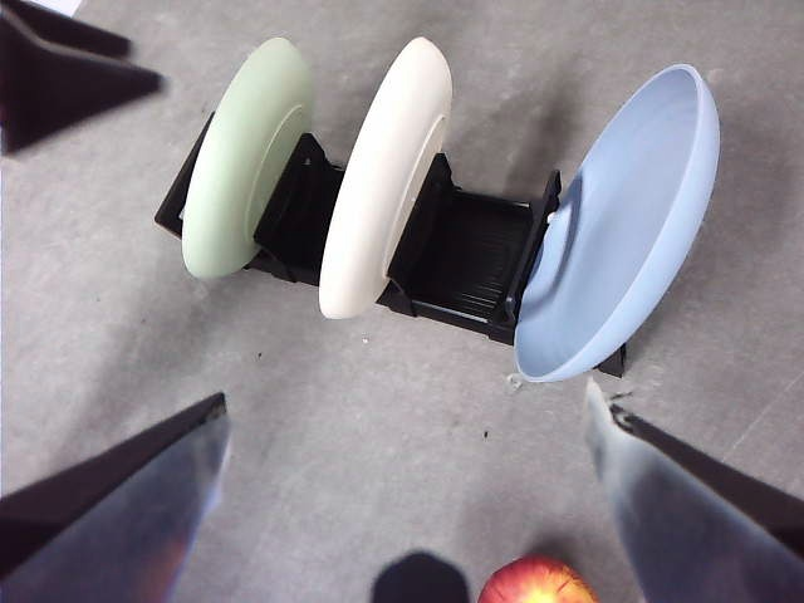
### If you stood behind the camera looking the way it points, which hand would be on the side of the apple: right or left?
Right

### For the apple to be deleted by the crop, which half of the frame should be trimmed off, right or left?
Right

